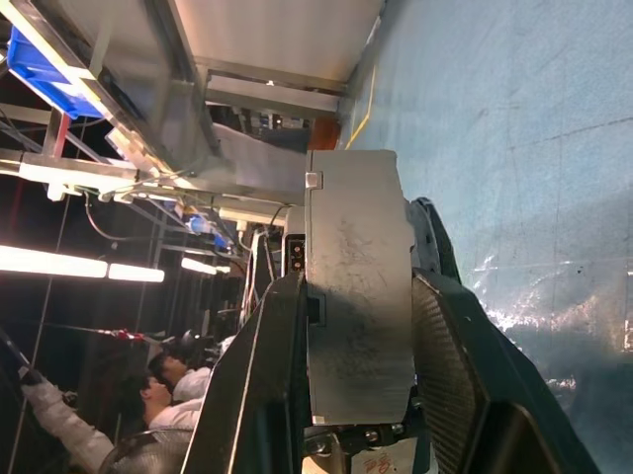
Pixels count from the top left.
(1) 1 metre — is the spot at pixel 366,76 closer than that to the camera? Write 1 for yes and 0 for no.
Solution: 1
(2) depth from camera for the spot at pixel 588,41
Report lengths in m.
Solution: 0.183 metres
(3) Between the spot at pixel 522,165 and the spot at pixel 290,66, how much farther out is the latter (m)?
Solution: 0.686 metres
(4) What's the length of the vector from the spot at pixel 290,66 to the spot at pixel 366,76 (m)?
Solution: 0.218 metres
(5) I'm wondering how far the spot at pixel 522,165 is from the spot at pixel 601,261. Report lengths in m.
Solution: 0.082 metres
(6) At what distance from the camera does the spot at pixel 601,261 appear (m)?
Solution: 0.156 metres
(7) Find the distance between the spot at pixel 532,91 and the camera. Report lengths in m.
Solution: 0.222 metres
